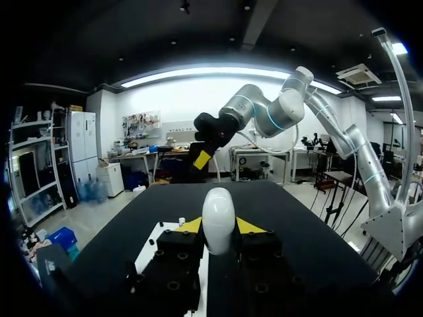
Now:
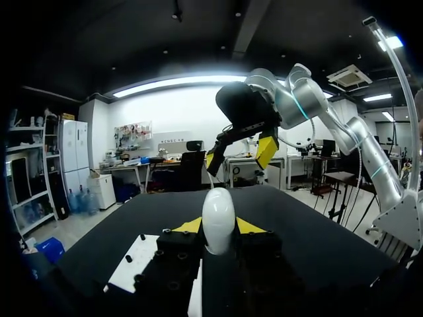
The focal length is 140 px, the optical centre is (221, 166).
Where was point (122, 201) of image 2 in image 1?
[130, 188]
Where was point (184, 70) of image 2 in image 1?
[192, 61]
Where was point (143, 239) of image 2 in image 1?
[162, 227]
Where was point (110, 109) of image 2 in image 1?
[117, 98]
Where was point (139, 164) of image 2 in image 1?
[148, 152]
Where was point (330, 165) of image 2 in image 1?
[335, 161]
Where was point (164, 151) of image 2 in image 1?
[172, 140]
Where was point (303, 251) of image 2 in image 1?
[288, 243]
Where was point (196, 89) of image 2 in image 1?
[205, 79]
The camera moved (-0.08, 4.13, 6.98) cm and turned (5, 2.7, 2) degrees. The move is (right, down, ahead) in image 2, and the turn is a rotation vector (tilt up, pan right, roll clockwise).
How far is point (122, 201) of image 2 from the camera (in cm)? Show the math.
In image 1: (130, 188)
Lens distortion: too large to triangulate
Depth: about 227.4 cm
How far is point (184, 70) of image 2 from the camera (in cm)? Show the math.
In image 1: (192, 61)
Lens distortion: too large to triangulate
Depth: about 240.9 cm
